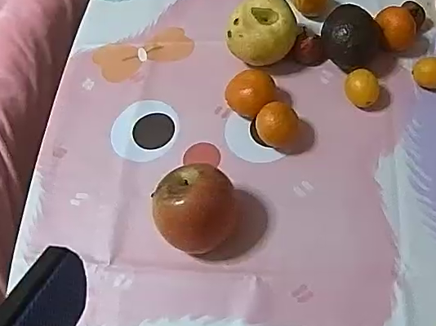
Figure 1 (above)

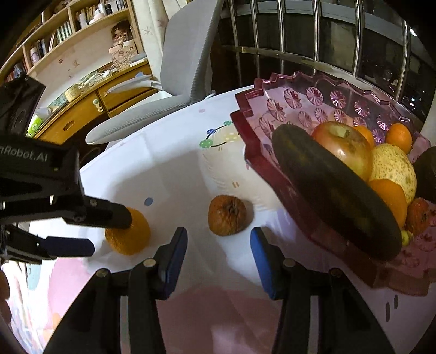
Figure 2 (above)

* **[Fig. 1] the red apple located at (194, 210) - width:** 3 inches.
